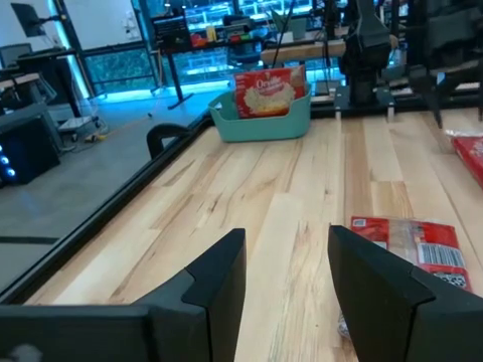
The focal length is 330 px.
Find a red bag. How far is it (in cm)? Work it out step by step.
Position in the image: (269, 86)
Opposite edges: (235, 96), (304, 89)
Span in the image = √((304 − 235)² + (96 − 89)²) = 69 px
True span ≈ 14.6 cm
Distance = focal length × true span / span in the image = 330 × 14.6 / 69 = 69.8 cm
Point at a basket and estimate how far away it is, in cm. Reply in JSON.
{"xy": [283, 127], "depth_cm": 62.2}
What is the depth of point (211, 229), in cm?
41.2
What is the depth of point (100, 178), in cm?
294.2
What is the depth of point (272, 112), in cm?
70.2
